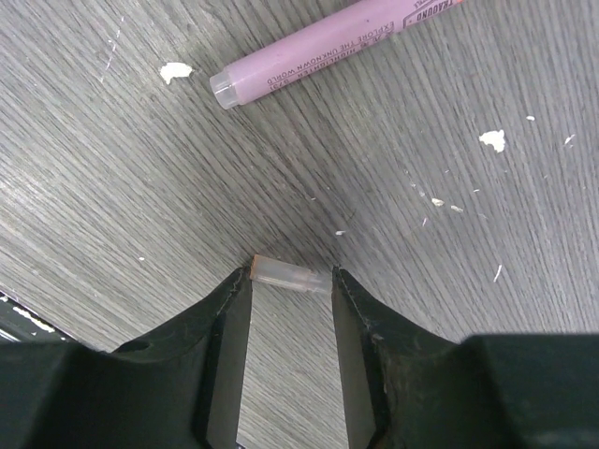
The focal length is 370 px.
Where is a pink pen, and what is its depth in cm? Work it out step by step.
Pixel: (369, 21)
Endpoints: (324, 19), (342, 58)
Span in the image = sqrt((342 - 324)**2 + (58 - 19)**2) = 43 px
Real span ~ 1.1 cm
Distance from the camera = focal length * real span / span in the image = 370 * 1.1 / 43 = 9.5 cm
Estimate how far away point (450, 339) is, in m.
0.18
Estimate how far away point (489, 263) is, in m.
0.16
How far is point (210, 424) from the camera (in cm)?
7.5
